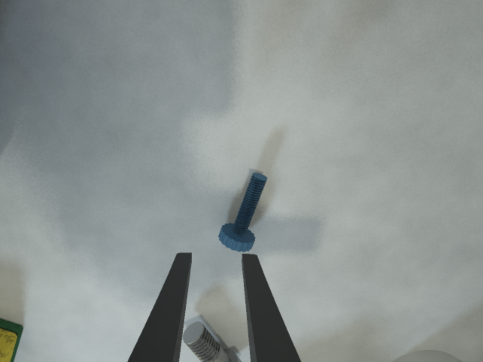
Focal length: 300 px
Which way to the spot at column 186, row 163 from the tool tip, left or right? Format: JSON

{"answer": "left"}

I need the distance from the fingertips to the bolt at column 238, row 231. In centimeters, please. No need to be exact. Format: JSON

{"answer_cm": 3}

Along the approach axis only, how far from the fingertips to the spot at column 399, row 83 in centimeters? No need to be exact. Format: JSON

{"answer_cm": 5}

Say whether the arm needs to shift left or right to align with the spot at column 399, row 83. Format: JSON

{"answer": "right"}

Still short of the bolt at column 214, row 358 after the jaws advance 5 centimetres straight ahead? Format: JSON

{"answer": false}

